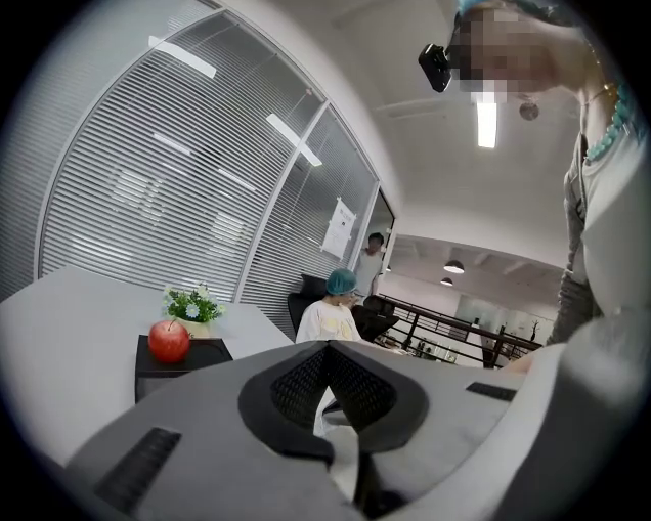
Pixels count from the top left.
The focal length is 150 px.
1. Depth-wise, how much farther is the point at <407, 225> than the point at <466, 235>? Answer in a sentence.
The point at <407, 225> is farther from the camera than the point at <466, 235> by 57.5 cm.
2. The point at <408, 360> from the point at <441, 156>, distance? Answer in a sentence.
Taking depth into account, the point at <408, 360> and the point at <441, 156> are 331.0 cm apart.
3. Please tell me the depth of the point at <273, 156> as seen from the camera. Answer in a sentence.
The point at <273, 156> sits 83.1 cm from the camera.
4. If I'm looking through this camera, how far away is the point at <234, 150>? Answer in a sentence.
Seen from the camera, the point at <234, 150> lies at a depth of 66.5 cm.
